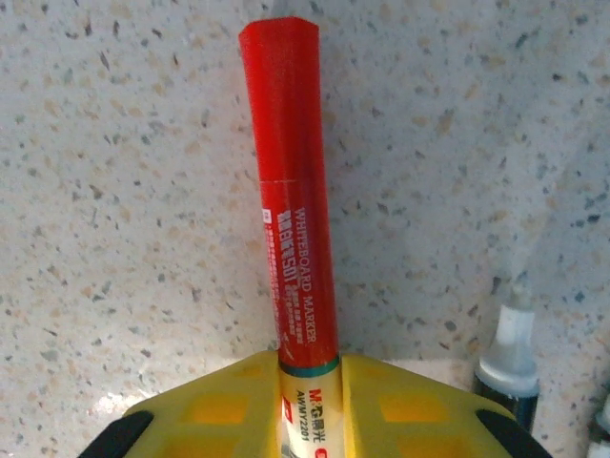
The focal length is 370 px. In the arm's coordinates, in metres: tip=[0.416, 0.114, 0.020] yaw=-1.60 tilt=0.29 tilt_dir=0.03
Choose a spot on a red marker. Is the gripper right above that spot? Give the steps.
Red marker: at (280, 48)
Spot straight below the gripper: (311, 371)
Error right in the picture ≈ -0.005 m
Error up in the picture ≈ 0.073 m
Picture right, in the arm's axes = (cos(yaw), sin(yaw)) = (cos(-1.60), sin(-1.60)) = (-0.029, -1.000)
Picture up, in the arm's axes = (-sin(yaw), cos(yaw)) = (1.000, -0.029)
Move = error right × picture right + error up × picture up = -0.005 × (-0.029, -1.000) + 0.073 × (1.000, -0.029) = (0.073, 0.003) m
Target = tip + move = (0.416, 0.114) + (0.073, 0.003) = (0.489, 0.117) m
Distance to move = √(0.073² + 0.003²) = 0.073 m
Lined up (within 0.02 m)? 0.073 ≥ 0.02, so no
